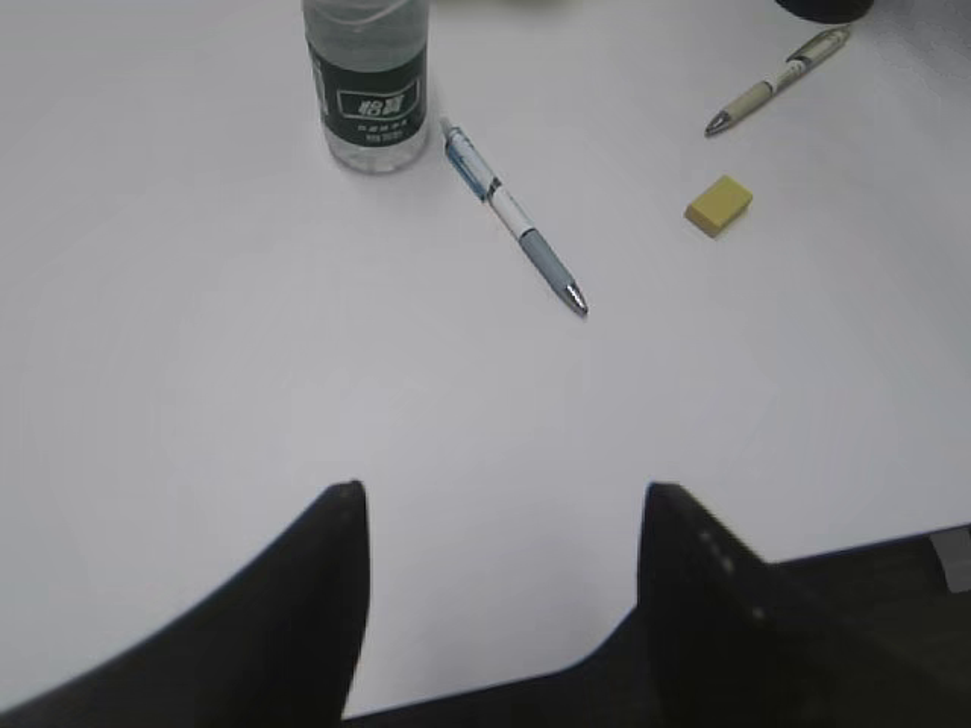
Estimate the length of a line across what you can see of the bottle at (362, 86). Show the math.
Physical size ≈ 5.3 cm
Opposite edges: (316, 86), (425, 86)
Apparent size = 425 - 316 = 109 px
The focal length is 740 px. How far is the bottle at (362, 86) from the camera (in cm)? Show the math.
Distance = focal length × physical size / apparent size = 740 × 5.3 / 109 = 36.0 cm
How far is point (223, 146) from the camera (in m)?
0.43
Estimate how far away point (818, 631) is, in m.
0.08
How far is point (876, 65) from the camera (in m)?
0.49
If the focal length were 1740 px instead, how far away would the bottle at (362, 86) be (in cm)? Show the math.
Distance = focal length × physical size / apparent size = 1740 × 5.3 / 109 = 84.6 cm
